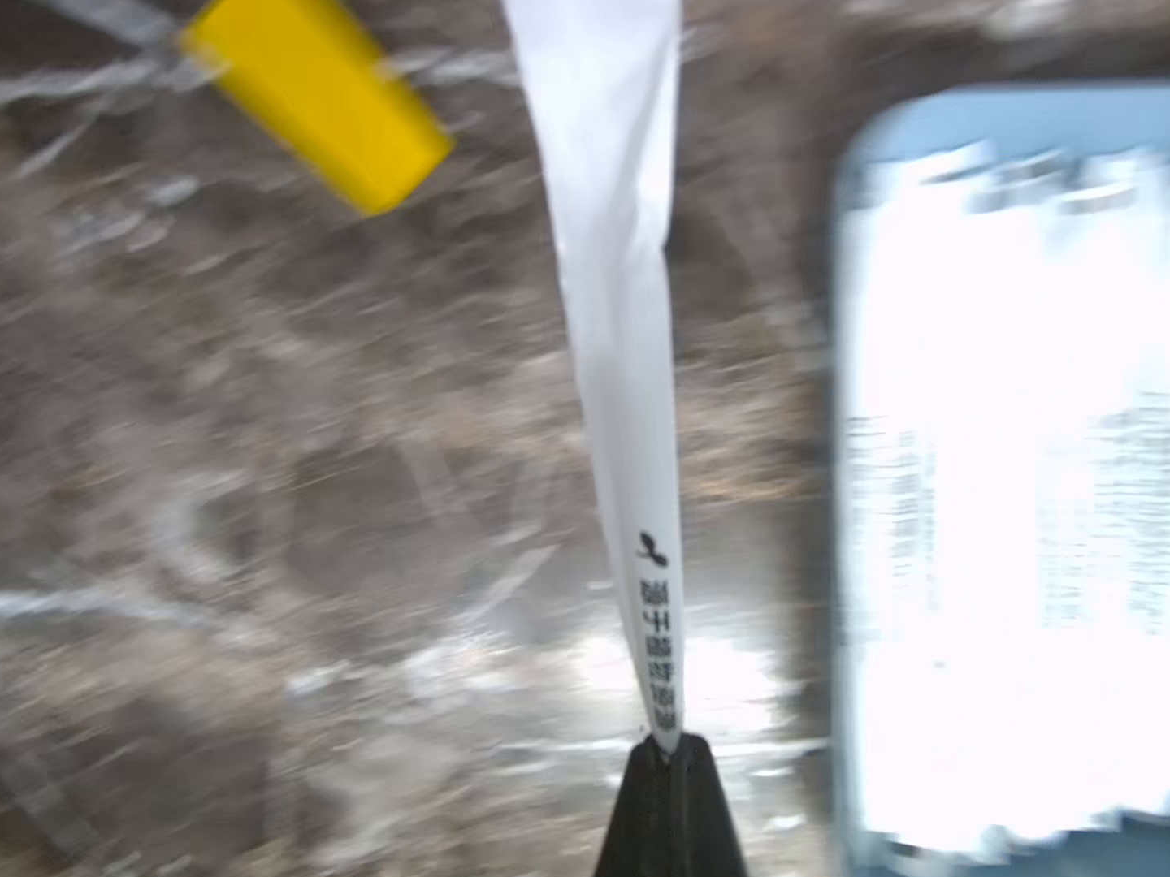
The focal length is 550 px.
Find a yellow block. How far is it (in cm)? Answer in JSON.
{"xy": [313, 90], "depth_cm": 15.1}
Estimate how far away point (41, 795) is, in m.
0.197
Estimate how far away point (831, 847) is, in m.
0.230
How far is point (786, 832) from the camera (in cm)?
22.7
